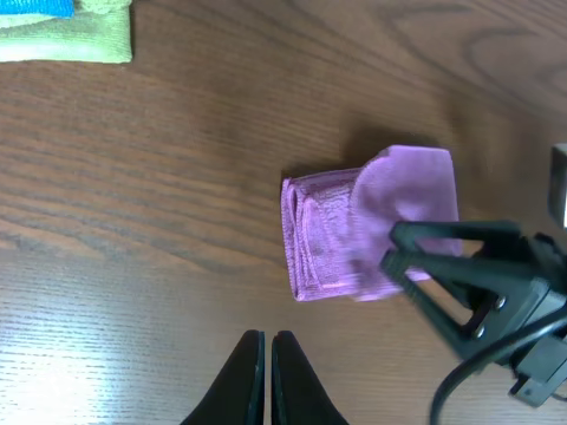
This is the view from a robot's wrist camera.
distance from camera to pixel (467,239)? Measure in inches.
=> 10.2 in
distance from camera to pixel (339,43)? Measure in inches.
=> 13.5 in
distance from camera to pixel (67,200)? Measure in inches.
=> 10.6 in
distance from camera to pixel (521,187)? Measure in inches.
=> 16.1 in
